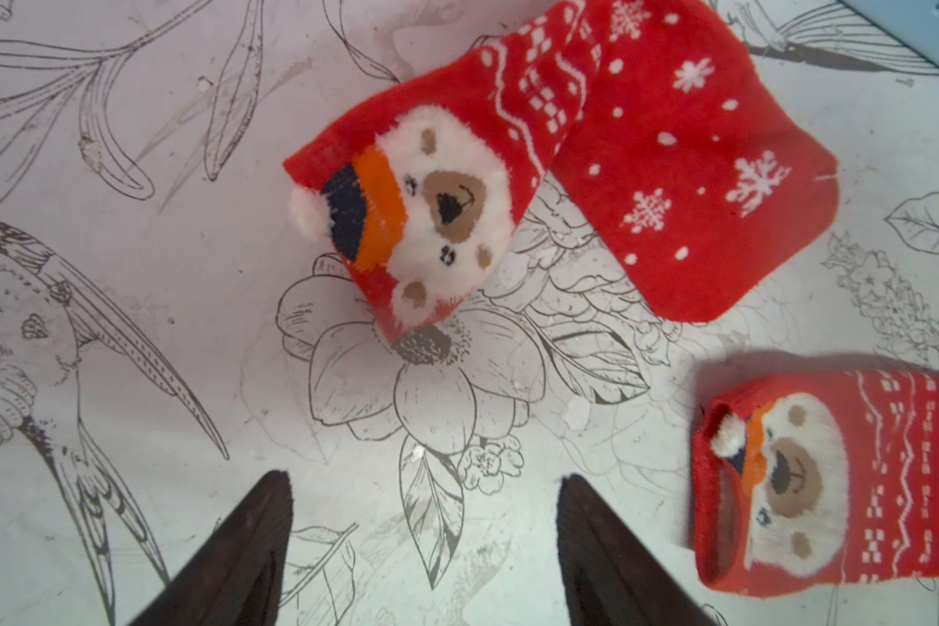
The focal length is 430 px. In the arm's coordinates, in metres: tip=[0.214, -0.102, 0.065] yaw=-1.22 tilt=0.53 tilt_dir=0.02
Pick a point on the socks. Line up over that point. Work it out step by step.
Socks: at (687, 160)
Going straight down, the gripper lands at: (395, 413)
Offset right in the picture ≈ 0.105 m
Offset up in the picture ≈ 0.084 m
Picture right, in the arm's axes = (cos(yaw), sin(yaw)) = (cos(-1.22), sin(-1.22)) = (0.344, -0.939)
Picture up, in the arm's axes = (-sin(yaw), cos(yaw)) = (0.939, 0.344)
Move = offset right · picture right + offset up · picture up = 0.105 · (0.344, -0.939) + 0.084 · (0.939, 0.344) = (0.115, -0.070) m
Goal = tip + move = (0.214, -0.102) + (0.115, -0.070) = (0.329, -0.172) m
Length of the move = √(0.115² + (-0.070)²) = 0.135 m
Lined up to begin with (within 0.02 m)? 0.135 ≥ 0.02, so no
